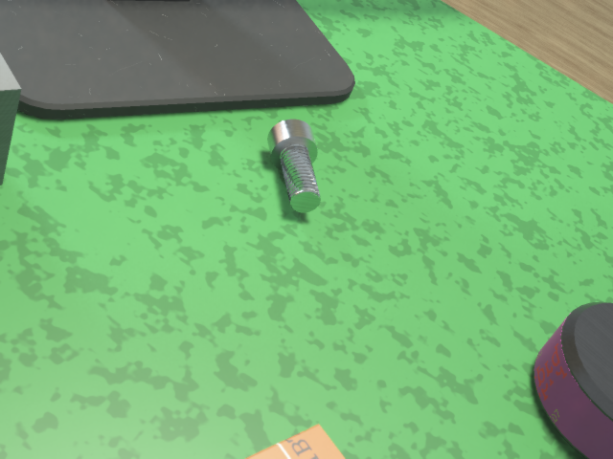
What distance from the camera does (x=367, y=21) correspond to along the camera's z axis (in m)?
0.667

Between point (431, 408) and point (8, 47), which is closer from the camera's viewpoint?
point (431, 408)

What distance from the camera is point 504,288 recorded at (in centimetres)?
50.9

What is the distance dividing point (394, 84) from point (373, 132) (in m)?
0.062

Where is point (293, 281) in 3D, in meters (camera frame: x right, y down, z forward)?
(-0.006, 0.025, 0.457)

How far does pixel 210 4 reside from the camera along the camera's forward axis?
0.590 m

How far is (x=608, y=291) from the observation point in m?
0.540

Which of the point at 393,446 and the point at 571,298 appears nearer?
the point at 393,446

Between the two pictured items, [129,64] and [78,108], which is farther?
[129,64]

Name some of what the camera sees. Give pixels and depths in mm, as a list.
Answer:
- bolt (296, 162): 493 mm

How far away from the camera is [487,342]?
47.4cm

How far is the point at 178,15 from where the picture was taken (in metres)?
0.569

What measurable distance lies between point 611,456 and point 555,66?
7.447 ft

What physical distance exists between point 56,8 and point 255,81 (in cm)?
11.5

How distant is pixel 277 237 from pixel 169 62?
12.7cm

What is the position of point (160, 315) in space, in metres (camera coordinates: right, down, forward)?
(-0.062, 0.037, 0.413)

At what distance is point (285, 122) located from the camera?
1.661ft

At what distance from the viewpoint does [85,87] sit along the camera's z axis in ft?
1.607
